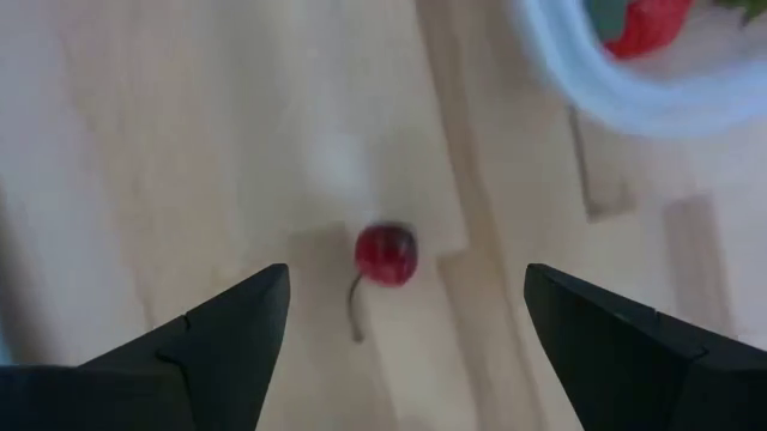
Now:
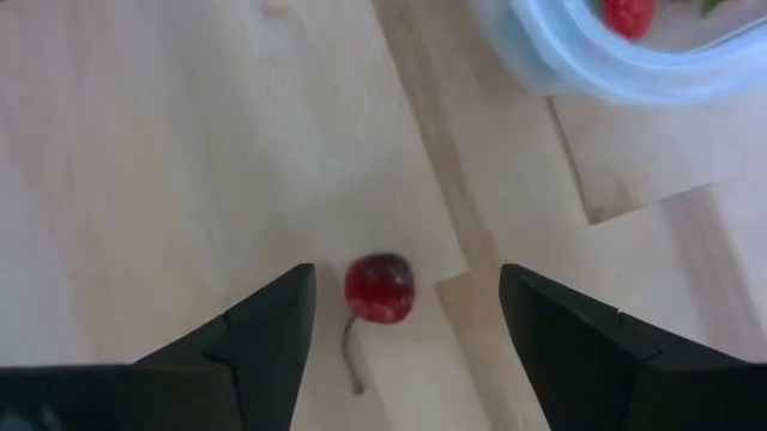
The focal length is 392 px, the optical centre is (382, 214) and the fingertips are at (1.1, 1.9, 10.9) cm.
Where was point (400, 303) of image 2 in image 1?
[403, 269]
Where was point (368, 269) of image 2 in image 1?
[377, 237]
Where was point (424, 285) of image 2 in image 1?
[426, 254]
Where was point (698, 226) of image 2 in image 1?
[690, 231]
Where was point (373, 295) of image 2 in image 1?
[379, 260]
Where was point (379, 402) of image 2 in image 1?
[375, 353]
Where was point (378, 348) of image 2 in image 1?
[379, 305]
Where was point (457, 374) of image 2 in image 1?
[446, 335]
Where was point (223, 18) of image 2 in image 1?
out of view
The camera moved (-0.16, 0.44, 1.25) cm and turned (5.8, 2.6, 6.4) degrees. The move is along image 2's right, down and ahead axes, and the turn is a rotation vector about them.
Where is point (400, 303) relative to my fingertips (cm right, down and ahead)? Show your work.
Same point in image 1: (403, 269)
Lens distortion: small
Corrected for the turn = (403, 269) rotated by (-5.8, -2.6, -6.4) degrees = (394, 308)
Disparity in x = 394 - 400 = -6 px, too small to triangulate
Depth ≈ 12.5 cm
Right of the camera = (x - centre x) · depth / focal length = (400 - 382) · 12.5 / 392 = 0.6 cm
Down from the camera = (y - centre y) · depth / focal length = (303 - 214) · 12.5 / 392 = 2.8 cm
Offset = (right, down, depth) - fingertips = (0.6, 2.8, 12.5) - (1.1, 1.9, 10.9) = (-0.5, 0.9, 1.6) cm
Is that point where the fingertips would close? maybe
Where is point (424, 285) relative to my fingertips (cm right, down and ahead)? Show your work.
Same point in image 1: (426, 254)
Lens distortion: small
Corrected for the turn = (426, 254) rotated by (-5.8, -2.6, -6.4) degrees = (415, 290)
Disparity in x = 415 - 424 = -9 px, too small to triangulate
Depth ≈ 13.3 cm
Right of the camera = (x - centre x) · depth / focal length = (424 - 382) · 13.3 / 392 = 1.4 cm
Down from the camera = (y - centre y) · depth / focal length = (285 - 214) · 13.3 / 392 = 2.4 cm
Offset = (right, down, depth) - fingertips = (1.4, 2.4, 13.3) - (1.1, 1.9, 10.9) = (0.3, 0.5, 2.4) cm
Is that point where the fingertips would close? no
